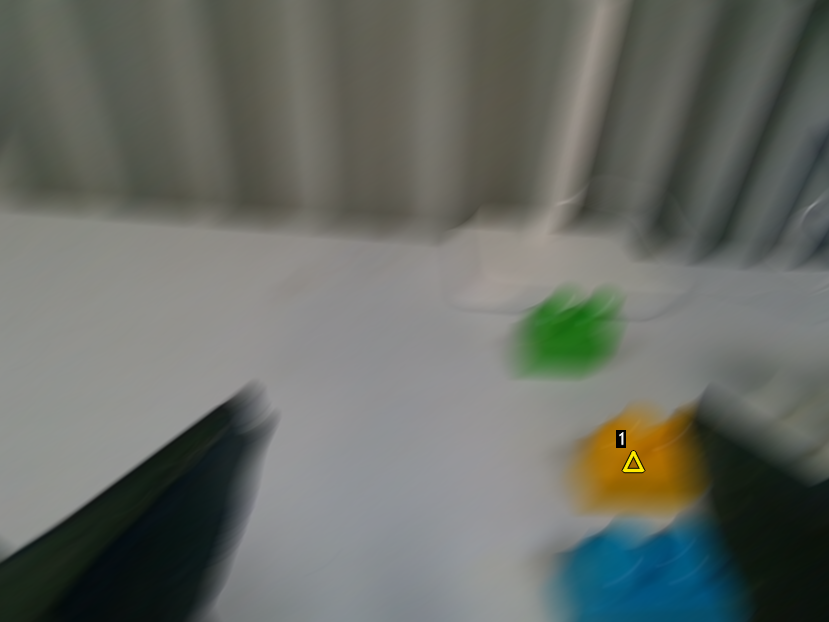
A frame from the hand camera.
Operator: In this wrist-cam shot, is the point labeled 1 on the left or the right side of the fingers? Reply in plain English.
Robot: From what I can see, right.
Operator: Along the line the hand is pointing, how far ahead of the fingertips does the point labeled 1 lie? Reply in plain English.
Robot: Close to 0.138 metres.
